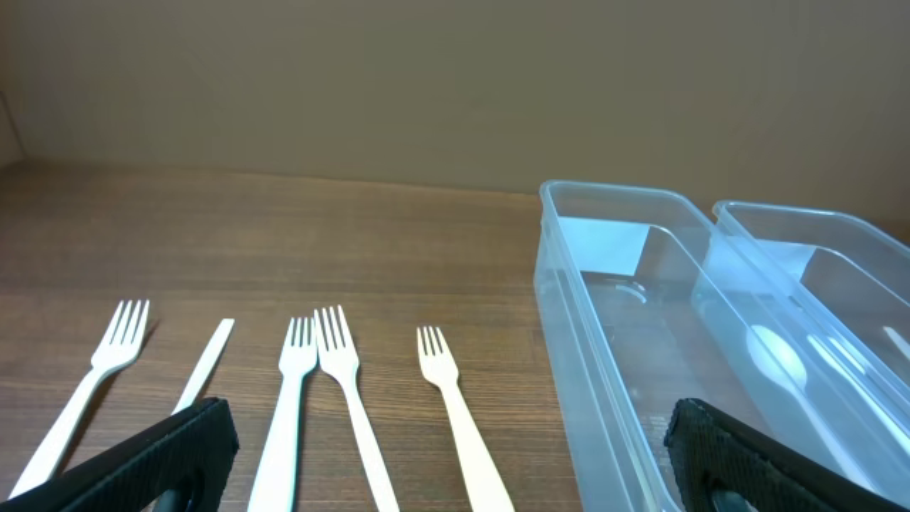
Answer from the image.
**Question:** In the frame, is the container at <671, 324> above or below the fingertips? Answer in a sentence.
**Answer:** The container at <671, 324> appears above the fingertips in the frame.

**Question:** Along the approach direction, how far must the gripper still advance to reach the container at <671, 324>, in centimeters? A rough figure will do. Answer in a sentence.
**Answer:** Projected onto the approach axis, the distance from the fingertips to the container at <671, 324> comes to 27 cm.

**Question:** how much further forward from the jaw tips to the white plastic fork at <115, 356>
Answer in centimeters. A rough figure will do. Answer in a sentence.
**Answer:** Moving straight along its axis, the tool tip reaches the level of the white plastic fork at <115, 356> after 19 cm.

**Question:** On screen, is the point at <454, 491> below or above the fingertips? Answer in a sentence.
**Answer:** The point at <454, 491> appears below the fingertips in the 2D image.

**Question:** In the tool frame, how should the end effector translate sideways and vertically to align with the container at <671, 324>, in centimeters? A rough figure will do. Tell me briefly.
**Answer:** It's 19 cm to the right and 16 cm down.

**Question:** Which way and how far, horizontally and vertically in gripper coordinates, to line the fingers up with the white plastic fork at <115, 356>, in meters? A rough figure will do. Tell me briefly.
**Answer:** Shift 0.24 m to the left and 0.13 m down.

